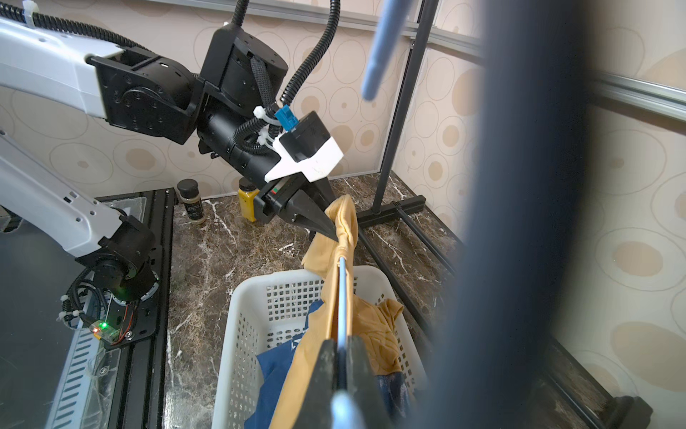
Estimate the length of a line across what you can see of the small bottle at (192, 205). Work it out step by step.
Actual size ≈ 11.1 cm
Edge pixels: (186, 179), (197, 224)
Size in the image = √((197 − 186)² + (224 − 179)²) = 46 px
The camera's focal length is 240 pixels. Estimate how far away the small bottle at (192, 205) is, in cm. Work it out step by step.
Distance from the camera = focal length × actual size ÷ size in the image = 240 × 11.1 ÷ 46 = 57.9 cm
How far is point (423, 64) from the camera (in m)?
0.74
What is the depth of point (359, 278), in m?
0.45
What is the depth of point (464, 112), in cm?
64.7
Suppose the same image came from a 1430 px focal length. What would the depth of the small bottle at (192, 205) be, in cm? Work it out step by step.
Distance from the camera = focal length × actual size ÷ size in the image = 1430 × 11.1 ÷ 46 = 345.1 cm
